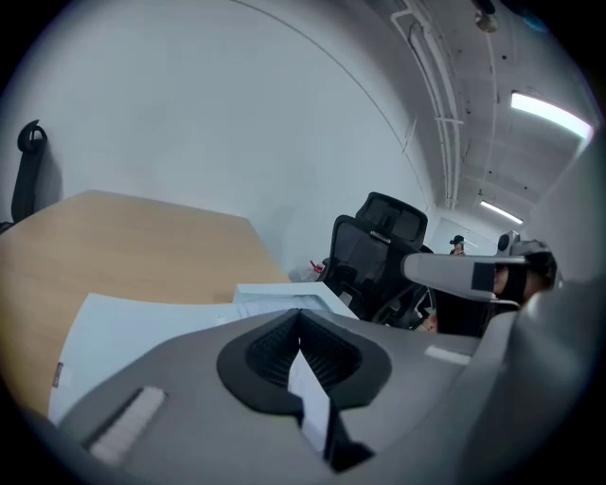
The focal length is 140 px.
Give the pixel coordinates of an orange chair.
no orange chair in this image

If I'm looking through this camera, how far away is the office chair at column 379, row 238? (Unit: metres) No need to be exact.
0.57

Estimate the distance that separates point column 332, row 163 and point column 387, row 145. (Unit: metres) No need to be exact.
0.85

